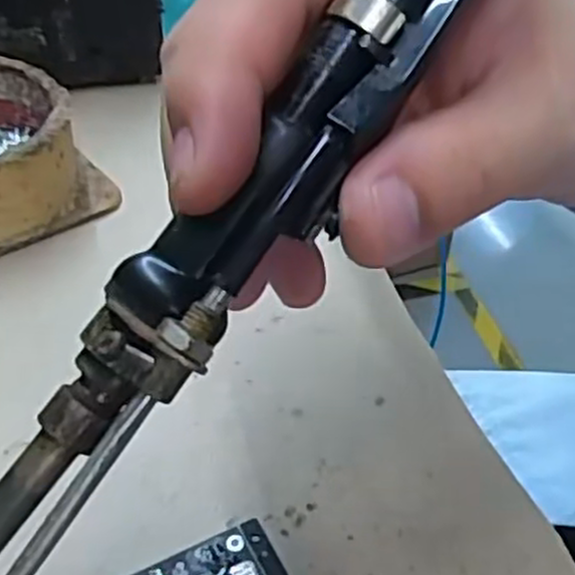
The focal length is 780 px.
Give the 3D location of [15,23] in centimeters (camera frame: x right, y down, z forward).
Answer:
(-12.0, -11.7, 36.3)

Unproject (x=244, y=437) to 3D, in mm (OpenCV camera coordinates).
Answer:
(-13, 47, 246)

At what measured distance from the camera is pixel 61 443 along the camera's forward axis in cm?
14.7

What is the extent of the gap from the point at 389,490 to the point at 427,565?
1.01 inches

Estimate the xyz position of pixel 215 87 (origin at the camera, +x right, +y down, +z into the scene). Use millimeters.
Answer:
(-12, -34, 137)

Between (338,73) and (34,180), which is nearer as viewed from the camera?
(338,73)

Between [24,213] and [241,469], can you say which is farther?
[24,213]

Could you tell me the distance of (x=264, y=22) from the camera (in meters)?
0.142

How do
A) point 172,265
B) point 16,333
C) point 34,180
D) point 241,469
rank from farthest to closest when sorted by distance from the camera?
point 34,180 → point 16,333 → point 241,469 → point 172,265

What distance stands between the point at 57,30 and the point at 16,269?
0.429 ft

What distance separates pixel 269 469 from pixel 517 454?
0.238 m

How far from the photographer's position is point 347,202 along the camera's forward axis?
0.143 meters

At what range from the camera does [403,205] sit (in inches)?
5.79

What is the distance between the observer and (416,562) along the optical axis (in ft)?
0.711

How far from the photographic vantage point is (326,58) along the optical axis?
149mm

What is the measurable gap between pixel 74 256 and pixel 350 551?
15.9cm

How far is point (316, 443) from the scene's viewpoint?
24.7cm

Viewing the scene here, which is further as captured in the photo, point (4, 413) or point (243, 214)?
point (4, 413)

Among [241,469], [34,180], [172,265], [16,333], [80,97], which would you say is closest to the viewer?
[172,265]

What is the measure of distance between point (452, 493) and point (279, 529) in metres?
0.054

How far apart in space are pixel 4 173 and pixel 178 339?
0.594ft

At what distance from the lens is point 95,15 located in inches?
14.64

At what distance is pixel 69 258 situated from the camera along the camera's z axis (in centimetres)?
30.8
